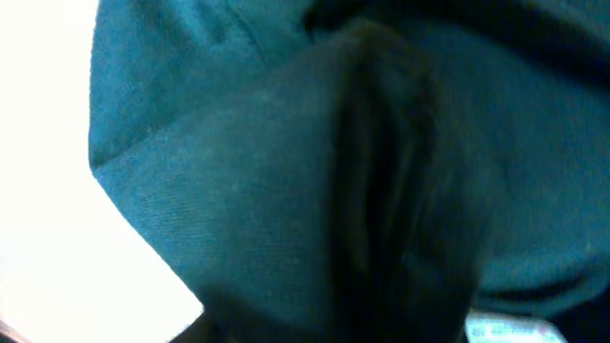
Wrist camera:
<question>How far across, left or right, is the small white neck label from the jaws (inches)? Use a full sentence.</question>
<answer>With respect to the gripper tips, the lateral displacement of the small white neck label is 4.8 inches right.</answer>
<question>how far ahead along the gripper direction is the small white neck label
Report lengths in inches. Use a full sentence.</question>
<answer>The forward distance from the fingertips along the gripper's pointing direction to the small white neck label is 1.6 inches.</answer>
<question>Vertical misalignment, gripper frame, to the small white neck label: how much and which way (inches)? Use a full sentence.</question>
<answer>In the eye-in-hand camera, the up/down gap between the gripper's aim and the small white neck label is 2.8 inches down.</answer>
